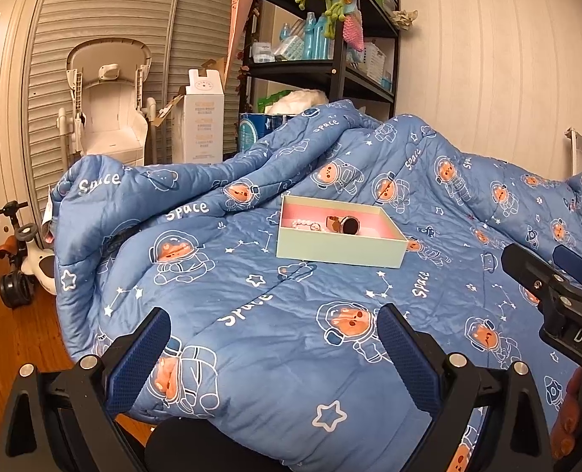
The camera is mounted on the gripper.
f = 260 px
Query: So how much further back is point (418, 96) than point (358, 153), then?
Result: approximately 0.713 metres
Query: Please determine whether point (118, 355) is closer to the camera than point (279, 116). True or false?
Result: true
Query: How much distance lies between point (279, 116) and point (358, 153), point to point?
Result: approximately 0.307 metres
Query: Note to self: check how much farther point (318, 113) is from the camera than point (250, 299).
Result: approximately 0.373 metres
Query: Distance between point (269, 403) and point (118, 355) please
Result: approximately 0.144 metres
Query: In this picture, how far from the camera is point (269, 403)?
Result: approximately 0.170 metres
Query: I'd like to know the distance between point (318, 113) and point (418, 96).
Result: approximately 1.040 metres
